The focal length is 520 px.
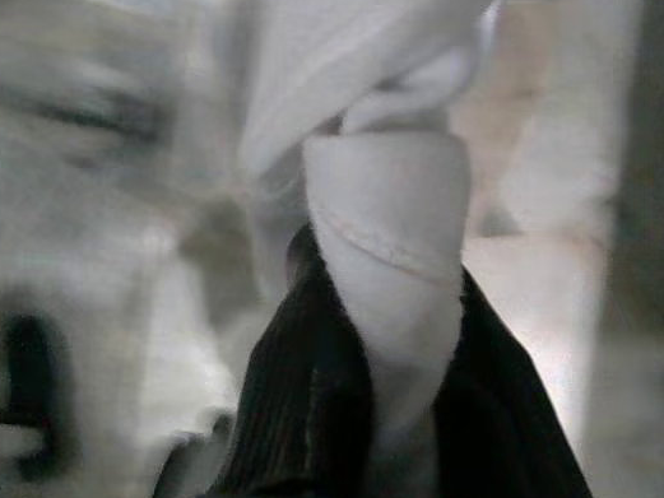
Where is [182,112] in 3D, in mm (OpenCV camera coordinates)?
(-182, -167, 620)

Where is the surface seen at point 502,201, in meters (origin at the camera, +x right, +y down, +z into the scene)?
(0.223, -0.062, 0.673)

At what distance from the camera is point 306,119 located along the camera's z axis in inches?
2.85

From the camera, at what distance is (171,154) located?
0.621 meters

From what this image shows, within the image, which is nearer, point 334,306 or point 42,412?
point 334,306

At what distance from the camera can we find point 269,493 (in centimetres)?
7.2

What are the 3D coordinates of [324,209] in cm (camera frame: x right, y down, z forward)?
(-0.1, -0.5, 6.3)

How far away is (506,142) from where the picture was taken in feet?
2.194

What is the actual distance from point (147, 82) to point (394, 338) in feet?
2.099

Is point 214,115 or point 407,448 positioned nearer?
point 407,448

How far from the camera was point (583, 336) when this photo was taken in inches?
27.57

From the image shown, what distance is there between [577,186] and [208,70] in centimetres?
50.6

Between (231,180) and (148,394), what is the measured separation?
27.9 cm

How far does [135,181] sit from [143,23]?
7.66 inches

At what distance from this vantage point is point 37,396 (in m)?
0.622

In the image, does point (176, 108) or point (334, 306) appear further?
point (176, 108)

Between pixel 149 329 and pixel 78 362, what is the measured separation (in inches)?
3.66

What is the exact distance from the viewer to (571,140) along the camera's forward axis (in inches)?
27.21

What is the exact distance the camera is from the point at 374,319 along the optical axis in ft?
0.199

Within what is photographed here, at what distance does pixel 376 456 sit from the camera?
2.47 inches

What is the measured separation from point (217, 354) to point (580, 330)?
0.478m
